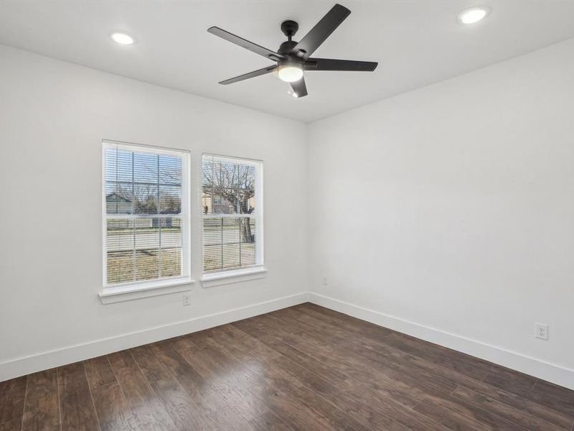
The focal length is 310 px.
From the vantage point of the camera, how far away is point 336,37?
2.48 meters

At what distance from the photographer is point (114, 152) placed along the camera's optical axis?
319 centimetres

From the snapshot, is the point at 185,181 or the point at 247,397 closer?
the point at 247,397

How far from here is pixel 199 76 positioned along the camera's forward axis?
319 cm

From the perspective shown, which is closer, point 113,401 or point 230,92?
point 113,401

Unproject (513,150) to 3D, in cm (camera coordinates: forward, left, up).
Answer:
(281, -205, 59)

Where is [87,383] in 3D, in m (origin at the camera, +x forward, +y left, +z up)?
(2.54, 1.63, -1.37)

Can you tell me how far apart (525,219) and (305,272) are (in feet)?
9.59

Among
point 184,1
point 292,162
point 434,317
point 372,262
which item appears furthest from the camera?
point 292,162

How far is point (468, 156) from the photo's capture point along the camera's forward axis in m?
3.10

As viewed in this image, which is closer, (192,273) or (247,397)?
(247,397)

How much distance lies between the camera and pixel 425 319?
3.44m

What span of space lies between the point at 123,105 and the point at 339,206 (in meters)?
2.89

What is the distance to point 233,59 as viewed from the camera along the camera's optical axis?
2849 millimetres

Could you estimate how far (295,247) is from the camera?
4.73m

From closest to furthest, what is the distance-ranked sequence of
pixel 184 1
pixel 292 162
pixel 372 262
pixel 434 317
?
1. pixel 184 1
2. pixel 434 317
3. pixel 372 262
4. pixel 292 162

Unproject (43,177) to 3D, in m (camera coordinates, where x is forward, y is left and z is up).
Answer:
(2.78, 2.17, 0.34)

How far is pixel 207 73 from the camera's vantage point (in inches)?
123

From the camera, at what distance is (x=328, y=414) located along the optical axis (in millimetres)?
2157

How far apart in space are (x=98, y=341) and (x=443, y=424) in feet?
9.91

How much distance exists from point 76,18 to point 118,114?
101 cm

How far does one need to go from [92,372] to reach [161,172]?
2.03m

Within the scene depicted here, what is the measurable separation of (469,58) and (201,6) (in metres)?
2.34
